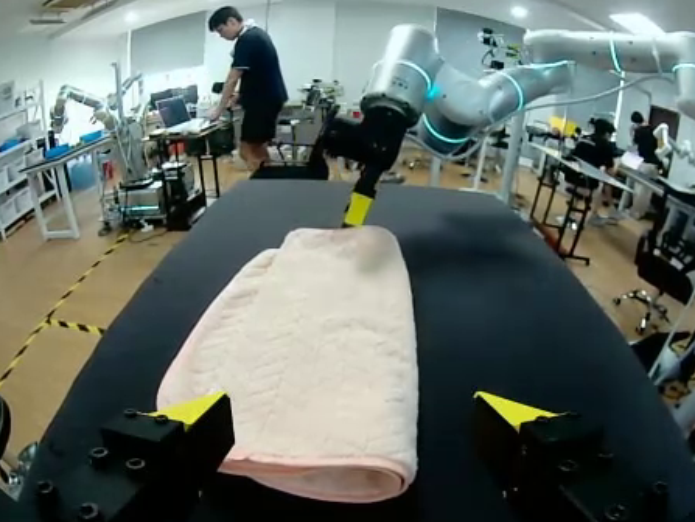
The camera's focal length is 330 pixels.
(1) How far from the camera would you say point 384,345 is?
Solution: 11.0 in.
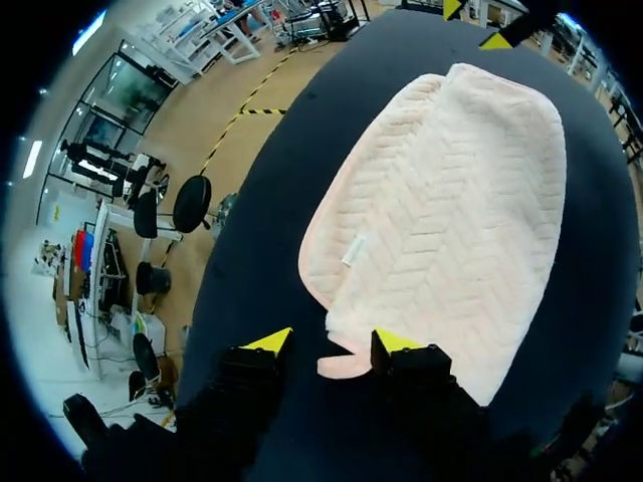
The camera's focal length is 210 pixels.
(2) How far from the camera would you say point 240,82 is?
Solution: 61.6 in.
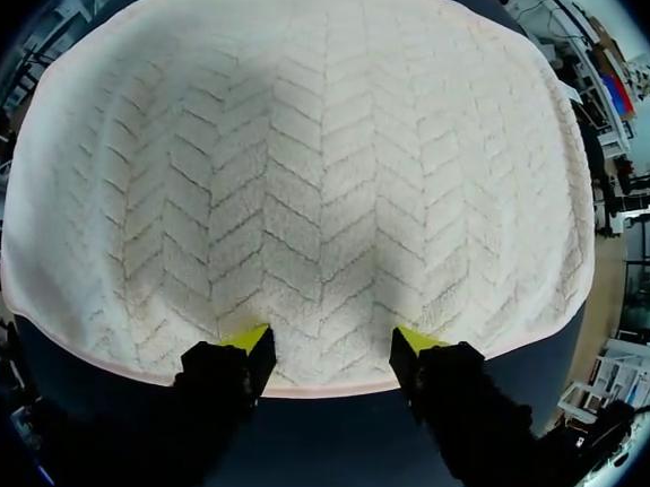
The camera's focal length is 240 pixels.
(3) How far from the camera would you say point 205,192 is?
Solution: 4.1 in.
